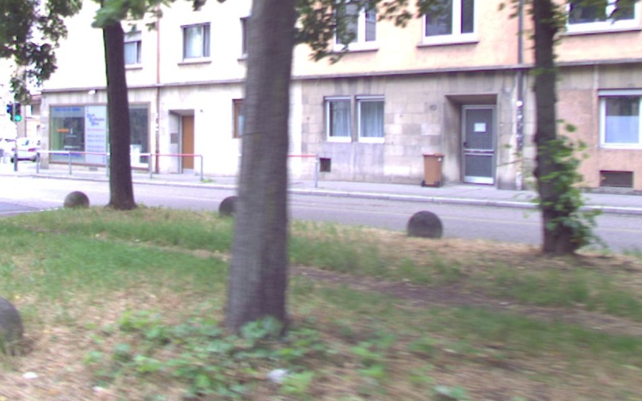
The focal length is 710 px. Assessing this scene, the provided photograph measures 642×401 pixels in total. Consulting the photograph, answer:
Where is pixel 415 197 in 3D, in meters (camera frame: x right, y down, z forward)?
(2.23, -0.10, 17.48)

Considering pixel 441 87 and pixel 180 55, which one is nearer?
pixel 441 87

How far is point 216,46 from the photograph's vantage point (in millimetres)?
24735

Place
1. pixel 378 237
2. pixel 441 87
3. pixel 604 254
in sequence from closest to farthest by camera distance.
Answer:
pixel 604 254 → pixel 378 237 → pixel 441 87

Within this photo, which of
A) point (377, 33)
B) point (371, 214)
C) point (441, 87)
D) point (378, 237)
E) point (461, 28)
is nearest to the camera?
point (378, 237)

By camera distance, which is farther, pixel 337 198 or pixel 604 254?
pixel 337 198

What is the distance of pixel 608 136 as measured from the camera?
1764cm

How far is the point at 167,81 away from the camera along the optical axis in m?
26.4

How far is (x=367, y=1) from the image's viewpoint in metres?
8.39

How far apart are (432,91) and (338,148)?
354cm

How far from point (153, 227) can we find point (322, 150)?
1352cm

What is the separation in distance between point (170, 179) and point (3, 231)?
1517 centimetres

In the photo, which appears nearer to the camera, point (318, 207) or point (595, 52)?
point (318, 207)

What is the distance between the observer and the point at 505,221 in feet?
42.5

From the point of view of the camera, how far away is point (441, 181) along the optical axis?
1988 centimetres

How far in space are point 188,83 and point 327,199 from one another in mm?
9938

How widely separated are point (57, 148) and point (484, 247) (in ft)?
90.3

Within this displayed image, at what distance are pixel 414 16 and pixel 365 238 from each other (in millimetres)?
12160

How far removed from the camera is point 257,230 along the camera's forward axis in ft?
31.1

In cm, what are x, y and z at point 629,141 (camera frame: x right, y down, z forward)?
(715, -139, 1737)

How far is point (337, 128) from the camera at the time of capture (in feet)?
74.3

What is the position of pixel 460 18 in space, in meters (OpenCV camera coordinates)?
(3.76, -4.83, 19.47)

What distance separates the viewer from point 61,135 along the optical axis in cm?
3230
